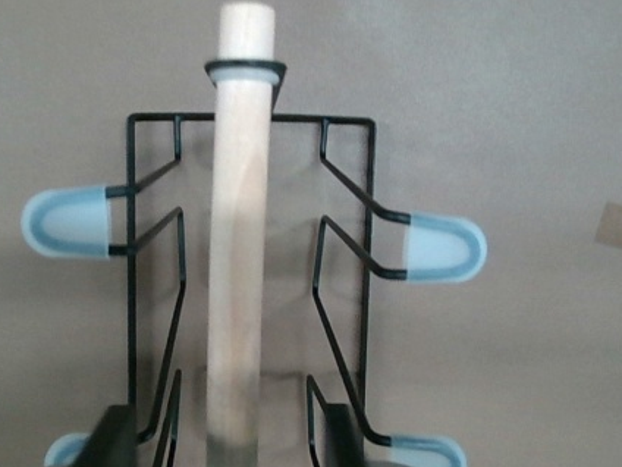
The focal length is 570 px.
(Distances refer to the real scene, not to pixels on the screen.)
direct distance the spot at (502, 193)–the spot at (323, 206) ... 99 millimetres
the spot at (316, 254) depth (from camera) ... 317 millimetres
the spot at (502, 193) range from camera ... 322 millimetres
camera range to the spot at (159, 47) ... 298 millimetres
depth reading for the spot at (198, 102) ... 303 millimetres
viewer distance to the spot at (2, 121) ... 295 millimetres
